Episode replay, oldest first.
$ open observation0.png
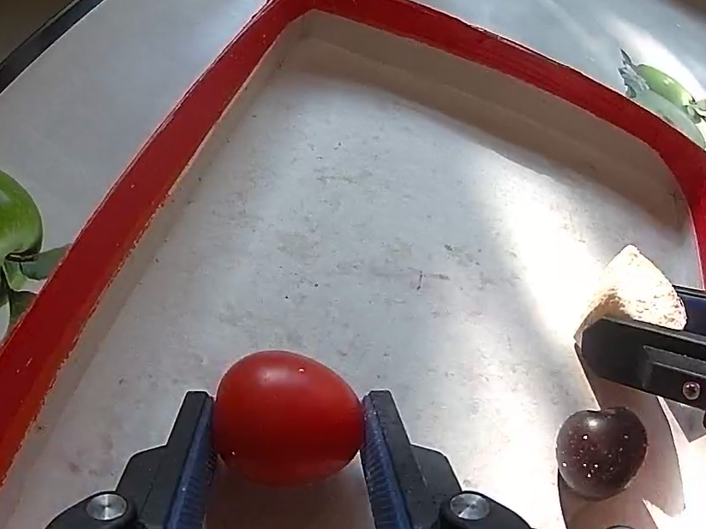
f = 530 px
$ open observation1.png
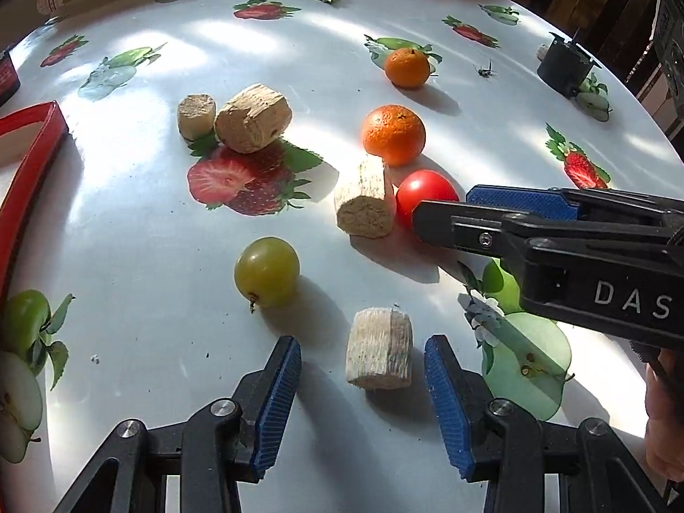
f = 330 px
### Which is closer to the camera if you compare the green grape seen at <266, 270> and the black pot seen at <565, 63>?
green grape

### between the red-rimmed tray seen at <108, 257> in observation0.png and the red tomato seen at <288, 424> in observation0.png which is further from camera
red-rimmed tray

